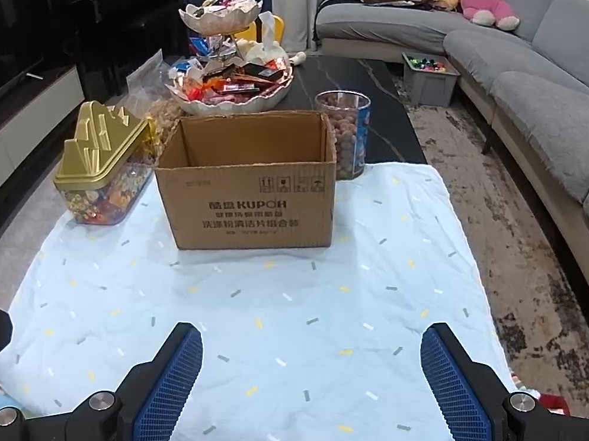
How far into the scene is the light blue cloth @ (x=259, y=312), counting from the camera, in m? 0.455 m
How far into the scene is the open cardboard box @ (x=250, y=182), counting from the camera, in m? 0.447 m
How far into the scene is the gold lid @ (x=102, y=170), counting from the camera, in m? 0.516 m
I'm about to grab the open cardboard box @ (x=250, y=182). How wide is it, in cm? 23.0 cm
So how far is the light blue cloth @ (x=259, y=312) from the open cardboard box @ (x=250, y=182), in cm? 16.5 cm
